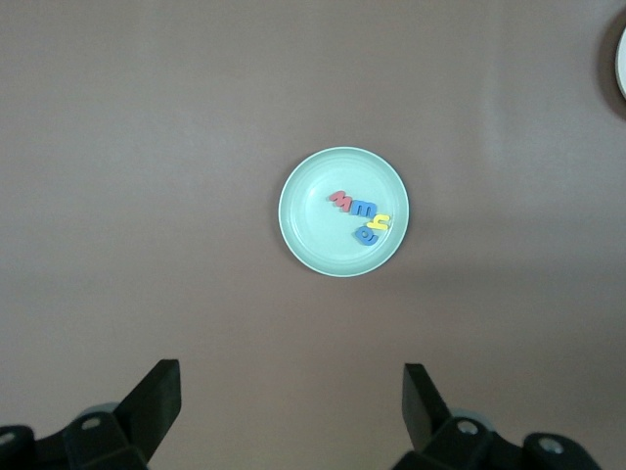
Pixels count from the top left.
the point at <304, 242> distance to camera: 605 millimeters
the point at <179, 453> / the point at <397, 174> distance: 605 millimeters
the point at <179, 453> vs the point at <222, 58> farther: the point at <179, 453>
